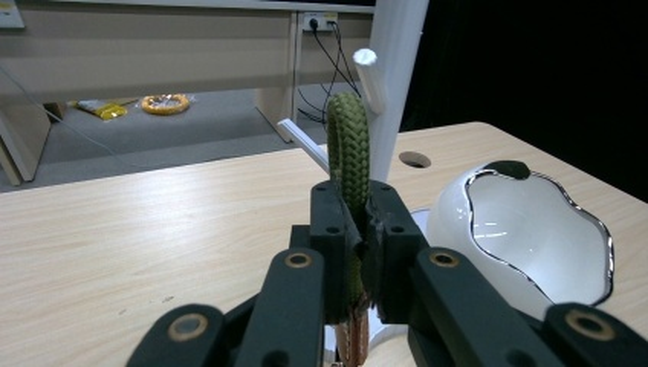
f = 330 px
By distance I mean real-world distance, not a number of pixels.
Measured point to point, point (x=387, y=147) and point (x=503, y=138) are 53 cm apart.
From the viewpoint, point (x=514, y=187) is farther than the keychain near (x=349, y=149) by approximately 19 cm.
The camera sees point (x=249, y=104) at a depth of 209 cm.
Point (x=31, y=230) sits 31 cm from the camera.
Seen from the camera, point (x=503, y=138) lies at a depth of 60 cm.
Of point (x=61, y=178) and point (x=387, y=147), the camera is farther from point (x=61, y=178).
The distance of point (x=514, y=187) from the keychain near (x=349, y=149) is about 24 cm.
